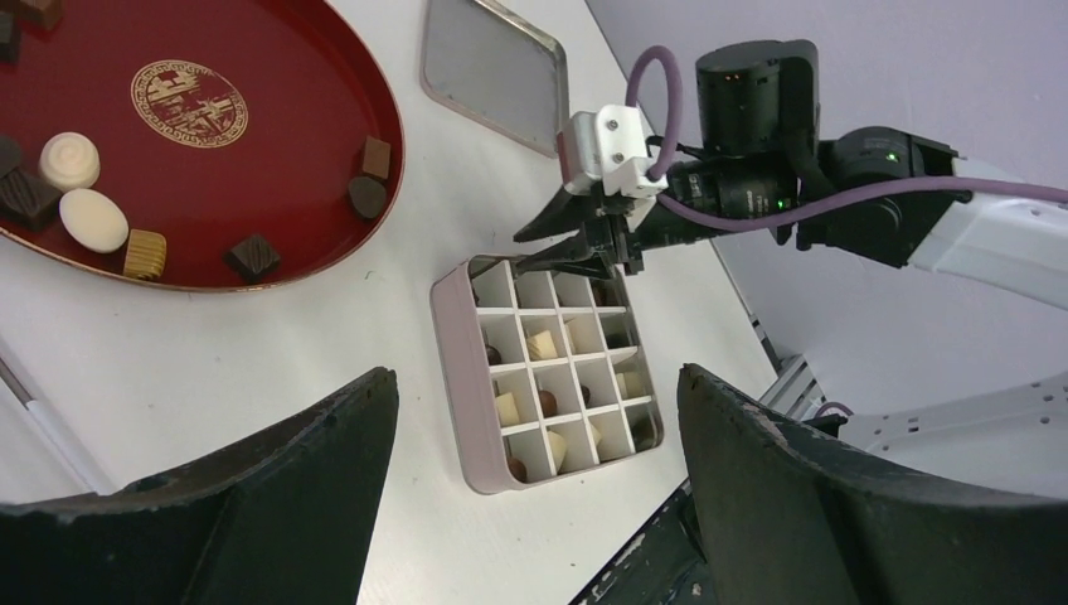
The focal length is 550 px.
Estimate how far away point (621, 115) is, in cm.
30.2
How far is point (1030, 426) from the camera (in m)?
0.386
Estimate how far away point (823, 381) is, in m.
0.830
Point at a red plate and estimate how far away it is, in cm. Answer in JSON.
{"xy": [228, 97], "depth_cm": 40.2}
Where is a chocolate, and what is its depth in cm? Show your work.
Pixel: (253, 259)
Edges: (237, 272), (270, 245)
Apparent size = √((270 − 237)² + (272 − 245)²) = 43 px
True size ≈ 2.7 cm
Distance = focal length × true size / apparent size = 550 × 2.7 / 43 = 34.5 cm
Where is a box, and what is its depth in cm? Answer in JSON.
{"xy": [551, 318], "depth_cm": 46.6}
